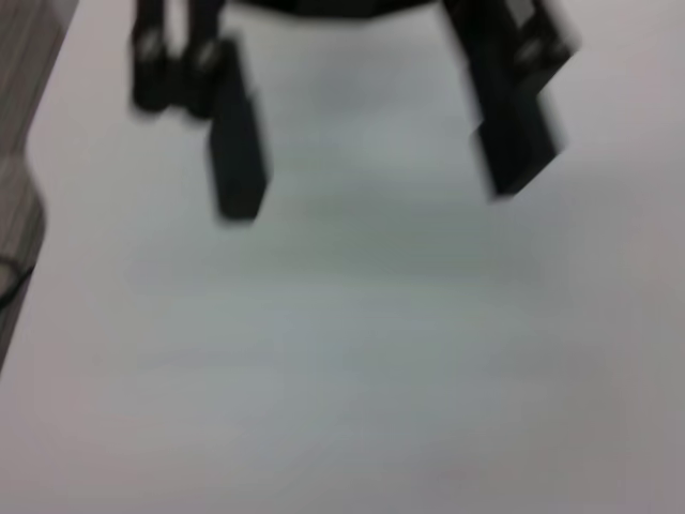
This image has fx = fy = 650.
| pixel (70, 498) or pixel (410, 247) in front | pixel (70, 498) |
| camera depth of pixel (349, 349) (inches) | 9.9 |
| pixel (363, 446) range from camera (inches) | 9.1 |
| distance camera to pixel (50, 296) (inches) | 10.6 |
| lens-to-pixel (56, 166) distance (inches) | 12.1 |
